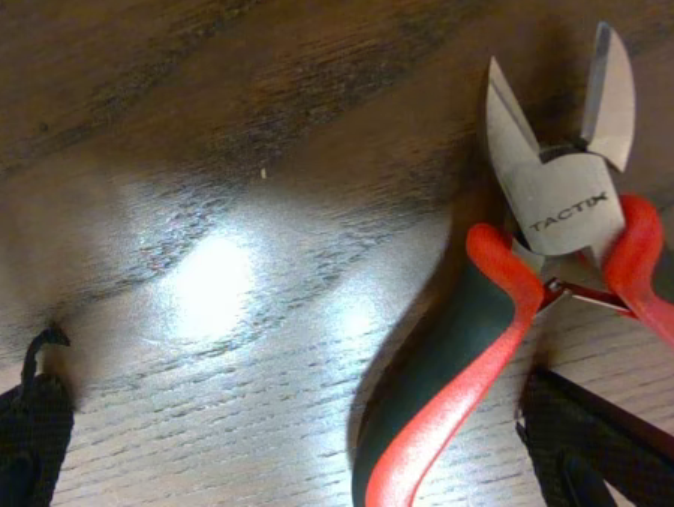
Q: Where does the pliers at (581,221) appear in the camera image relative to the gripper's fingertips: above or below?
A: above
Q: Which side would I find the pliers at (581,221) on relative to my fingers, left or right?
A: right
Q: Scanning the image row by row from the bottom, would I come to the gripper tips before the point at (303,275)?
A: yes
